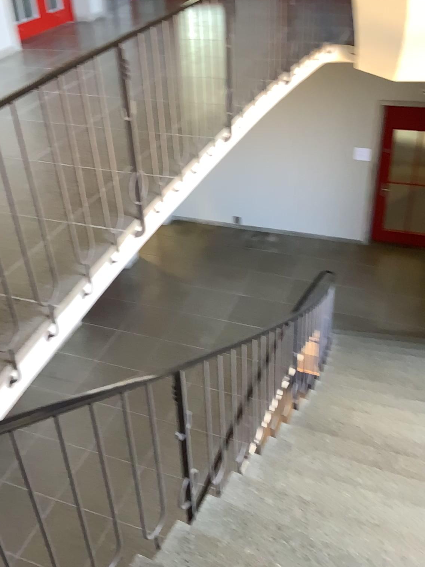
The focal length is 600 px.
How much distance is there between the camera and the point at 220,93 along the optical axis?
397 cm

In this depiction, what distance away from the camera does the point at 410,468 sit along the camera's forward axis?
3.78 metres

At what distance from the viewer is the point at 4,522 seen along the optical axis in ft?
5.18

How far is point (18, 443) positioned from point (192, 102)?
105 inches

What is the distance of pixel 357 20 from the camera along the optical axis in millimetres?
4069

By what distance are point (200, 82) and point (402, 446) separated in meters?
2.79

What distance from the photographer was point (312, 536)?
2798 millimetres

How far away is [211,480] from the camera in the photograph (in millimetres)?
2932

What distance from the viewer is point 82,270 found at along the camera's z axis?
2830 millimetres

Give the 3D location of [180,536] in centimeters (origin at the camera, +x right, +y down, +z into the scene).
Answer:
(-14, 110, 263)

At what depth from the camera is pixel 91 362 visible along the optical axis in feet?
8.84

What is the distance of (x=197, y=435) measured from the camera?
8.94 feet

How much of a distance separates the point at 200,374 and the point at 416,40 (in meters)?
3.00

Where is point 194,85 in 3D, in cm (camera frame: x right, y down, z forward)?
(-11, -129, 383)

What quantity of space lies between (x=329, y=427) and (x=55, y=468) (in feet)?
9.38

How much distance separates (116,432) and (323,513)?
56.1 inches

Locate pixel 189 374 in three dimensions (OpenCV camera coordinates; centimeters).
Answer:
(-10, 39, 258)

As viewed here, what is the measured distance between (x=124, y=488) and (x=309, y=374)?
105 inches
